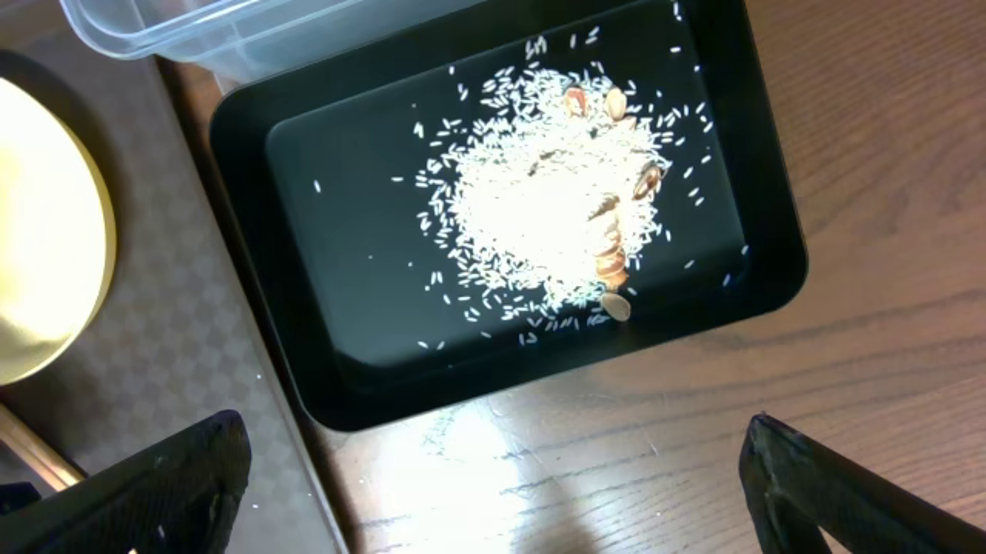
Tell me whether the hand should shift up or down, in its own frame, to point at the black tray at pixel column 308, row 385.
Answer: Down.
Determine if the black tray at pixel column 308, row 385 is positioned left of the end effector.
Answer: Yes.
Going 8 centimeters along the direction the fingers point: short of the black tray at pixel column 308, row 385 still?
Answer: Yes.
